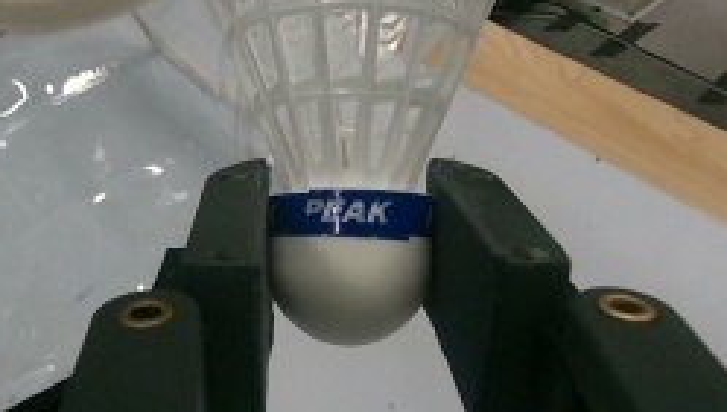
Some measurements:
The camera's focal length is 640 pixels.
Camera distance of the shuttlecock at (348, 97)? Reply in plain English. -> The scene depth at the shuttlecock at (348, 97) is 9.6 cm.
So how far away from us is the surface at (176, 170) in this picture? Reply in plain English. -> The distance between the lens and the surface at (176, 170) is 38.6 cm.
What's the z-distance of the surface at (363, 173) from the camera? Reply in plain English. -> From where the picture was taken, the surface at (363, 173) is about 10.0 cm away.
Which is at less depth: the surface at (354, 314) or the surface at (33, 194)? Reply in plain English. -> Comparing the surface at (354, 314) and the surface at (33, 194), the smaller distance from the camera belongs to the surface at (354, 314).
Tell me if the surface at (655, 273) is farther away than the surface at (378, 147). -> yes
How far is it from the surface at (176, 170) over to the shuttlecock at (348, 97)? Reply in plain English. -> From the surface at (176, 170) to the shuttlecock at (348, 97) it is 31.1 cm.
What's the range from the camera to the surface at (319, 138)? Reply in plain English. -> The depth of the surface at (319, 138) is 9.8 cm.
